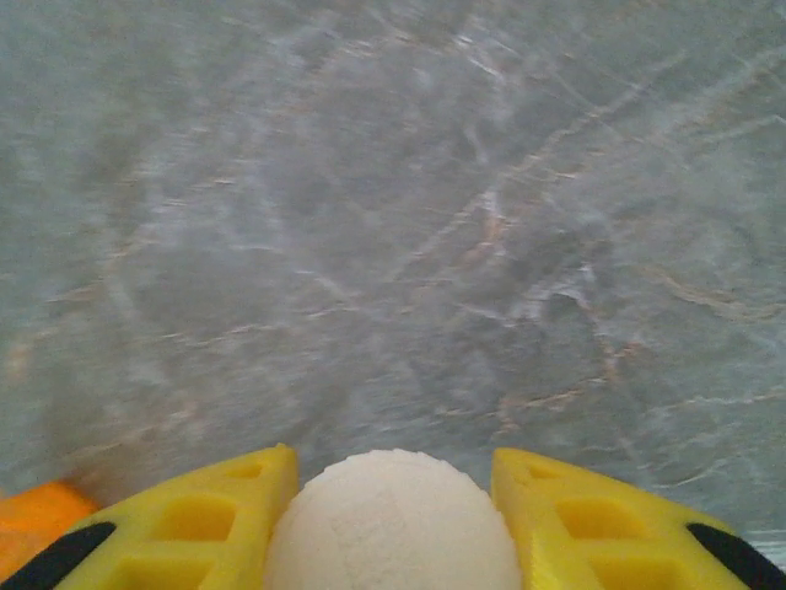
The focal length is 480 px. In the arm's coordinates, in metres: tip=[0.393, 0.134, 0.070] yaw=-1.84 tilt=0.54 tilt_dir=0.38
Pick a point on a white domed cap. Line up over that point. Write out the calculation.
White domed cap: pixel (389, 523)
Going straight down, the gripper lands at: (399, 471)
Gap right in the picture: about 0.007 m, ignoring height (the point only appears left of the landing spot because of the viewpoint)
Gap up in the picture: about 0.001 m
Picture right, in the arm's axes = (cos(yaw), sin(yaw)) = (cos(-1.84), sin(-1.84)) = (-0.266, -0.964)
Picture up, in the arm's axes = (-sin(yaw), cos(yaw)) = (0.964, -0.266)
Move = gap right * picture right + gap up * picture up = 0.007 * (-0.266, -0.964) + 0.001 * (0.964, -0.266) = (-0.001, -0.007) m
Goal = tip + move = (0.393, 0.134) + (-0.001, -0.007) = (0.392, 0.127) m
Length of the move = sqrt((-0.001)^2 + (-0.007)^2) = 0.007 m
Lined up to begin with (within 0.02 m)? 0.007 < 0.02, so yes
